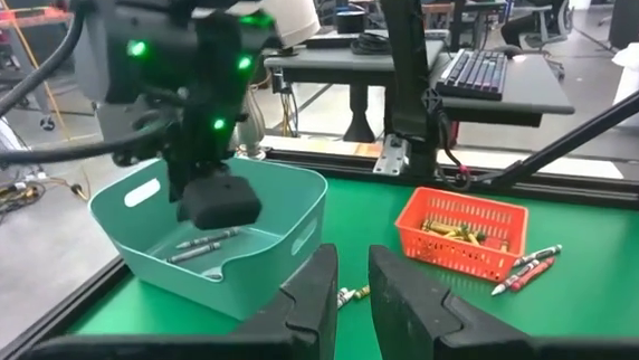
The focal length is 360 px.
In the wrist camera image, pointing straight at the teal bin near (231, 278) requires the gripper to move down.
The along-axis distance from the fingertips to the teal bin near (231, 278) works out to 22 centimetres.
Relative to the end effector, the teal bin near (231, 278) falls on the left.
